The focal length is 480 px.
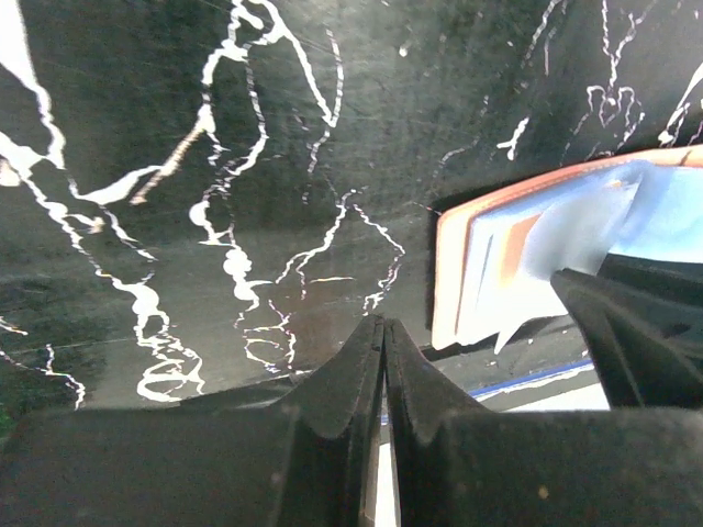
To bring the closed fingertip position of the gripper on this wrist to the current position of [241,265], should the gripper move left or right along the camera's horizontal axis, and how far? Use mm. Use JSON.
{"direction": "left", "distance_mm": 47}

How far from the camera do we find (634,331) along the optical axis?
0.536 ft

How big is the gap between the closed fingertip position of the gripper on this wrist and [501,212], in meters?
0.064

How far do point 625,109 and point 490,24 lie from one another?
0.225 ft

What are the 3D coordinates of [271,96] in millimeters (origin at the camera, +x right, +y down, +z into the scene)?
(-20, -42, 121)

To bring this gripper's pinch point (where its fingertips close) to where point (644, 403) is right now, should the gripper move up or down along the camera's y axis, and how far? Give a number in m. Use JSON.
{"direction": "down", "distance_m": 0.032}

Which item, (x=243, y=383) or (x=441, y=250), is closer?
(x=441, y=250)

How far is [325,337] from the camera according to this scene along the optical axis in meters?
0.220

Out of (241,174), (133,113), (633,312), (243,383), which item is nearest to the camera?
(133,113)

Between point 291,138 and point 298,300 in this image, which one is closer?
point 291,138

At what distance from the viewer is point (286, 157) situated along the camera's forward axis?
136 mm

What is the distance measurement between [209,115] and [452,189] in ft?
0.272

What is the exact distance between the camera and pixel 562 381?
370mm

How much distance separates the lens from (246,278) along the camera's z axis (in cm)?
17.2

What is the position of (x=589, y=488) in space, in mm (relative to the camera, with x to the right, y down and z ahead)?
(15, 14, 29)

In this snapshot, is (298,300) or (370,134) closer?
(370,134)

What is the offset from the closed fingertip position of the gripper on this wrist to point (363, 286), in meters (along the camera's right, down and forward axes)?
(-0.005, -0.010, 0.046)

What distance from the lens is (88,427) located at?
1.35 inches

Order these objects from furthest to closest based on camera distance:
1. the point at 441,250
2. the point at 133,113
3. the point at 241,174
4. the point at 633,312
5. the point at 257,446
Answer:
the point at 441,250 > the point at 633,312 > the point at 241,174 > the point at 133,113 > the point at 257,446

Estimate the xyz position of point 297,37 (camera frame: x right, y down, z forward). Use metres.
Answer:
(-0.012, -0.052, 0.110)

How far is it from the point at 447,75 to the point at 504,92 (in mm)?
21

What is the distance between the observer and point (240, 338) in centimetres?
20.1

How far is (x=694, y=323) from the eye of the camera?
0.446 ft

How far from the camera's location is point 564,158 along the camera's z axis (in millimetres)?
166

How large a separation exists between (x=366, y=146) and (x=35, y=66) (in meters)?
0.079

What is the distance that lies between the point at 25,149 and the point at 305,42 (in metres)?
0.070

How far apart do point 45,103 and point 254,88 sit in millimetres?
45
